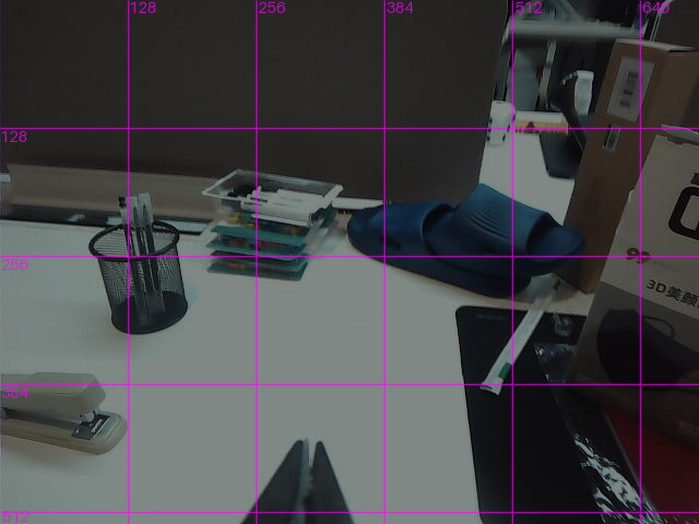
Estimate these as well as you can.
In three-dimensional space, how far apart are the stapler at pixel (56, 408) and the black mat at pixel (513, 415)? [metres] 0.390m
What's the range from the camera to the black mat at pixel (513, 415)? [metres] 0.461m
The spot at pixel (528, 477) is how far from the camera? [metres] 0.406m
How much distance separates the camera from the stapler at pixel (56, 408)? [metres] 0.395m
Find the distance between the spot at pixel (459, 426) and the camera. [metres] 0.453m
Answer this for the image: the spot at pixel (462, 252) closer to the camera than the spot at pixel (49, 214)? yes
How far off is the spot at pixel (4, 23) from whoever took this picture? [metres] 0.747m
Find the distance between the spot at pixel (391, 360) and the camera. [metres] 0.526m
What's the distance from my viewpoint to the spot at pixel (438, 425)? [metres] 0.452m
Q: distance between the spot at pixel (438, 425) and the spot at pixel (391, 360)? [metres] 0.093m
